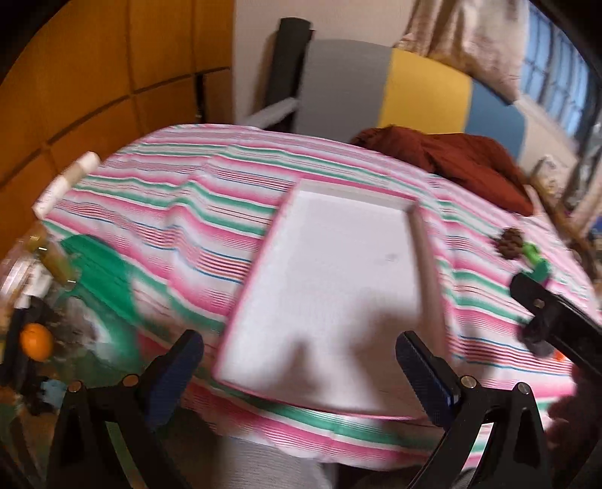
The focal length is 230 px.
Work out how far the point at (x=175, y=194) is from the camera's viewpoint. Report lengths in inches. 13.0 inches
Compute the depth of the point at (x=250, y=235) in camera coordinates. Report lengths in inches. 11.2 inches
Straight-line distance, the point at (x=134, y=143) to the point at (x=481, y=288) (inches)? 35.9 inches
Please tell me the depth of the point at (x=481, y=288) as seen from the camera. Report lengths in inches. 9.7 inches
